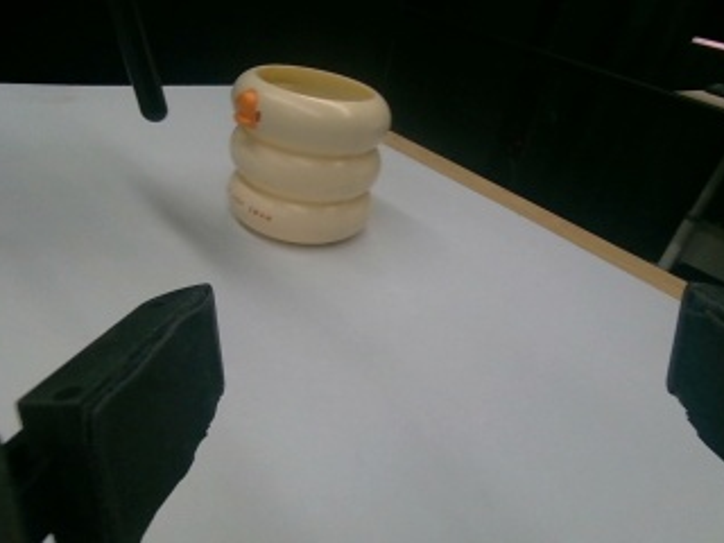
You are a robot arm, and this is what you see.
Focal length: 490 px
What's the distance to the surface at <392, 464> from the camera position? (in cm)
20.7 cm
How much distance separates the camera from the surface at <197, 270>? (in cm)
29.7 cm
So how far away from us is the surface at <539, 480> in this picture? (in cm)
21.1 cm
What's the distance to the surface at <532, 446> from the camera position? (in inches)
8.9 in
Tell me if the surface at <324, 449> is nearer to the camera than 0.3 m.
Yes
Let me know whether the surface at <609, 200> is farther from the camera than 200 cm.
No
